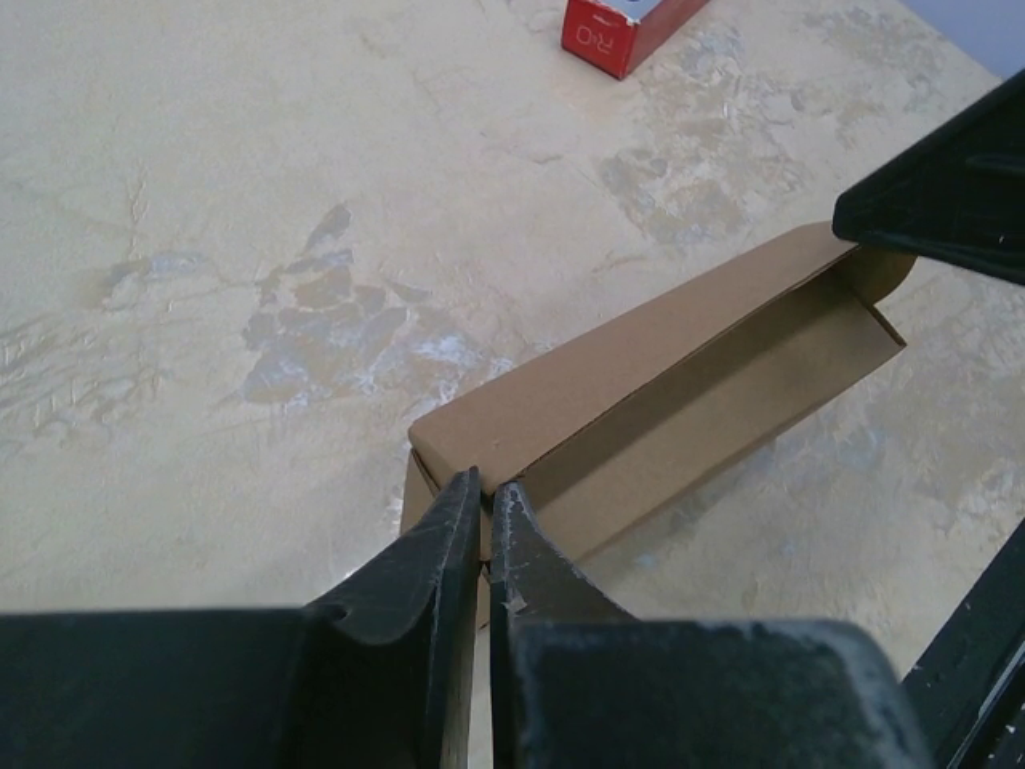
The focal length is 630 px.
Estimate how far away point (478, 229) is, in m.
0.331
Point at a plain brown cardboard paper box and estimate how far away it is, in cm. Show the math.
Position in the image: (742, 356)
Edge pixels: (619, 317), (701, 479)
Span in pixels = sqrt((701 - 619)**2 + (479 - 317)**2) = 182 px
Physical span ~ 5.7 cm
Depth = focal length * physical span / span in pixels = 630 * 5.7 / 182 = 19.7 cm
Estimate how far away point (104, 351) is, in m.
0.263
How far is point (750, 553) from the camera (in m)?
0.280
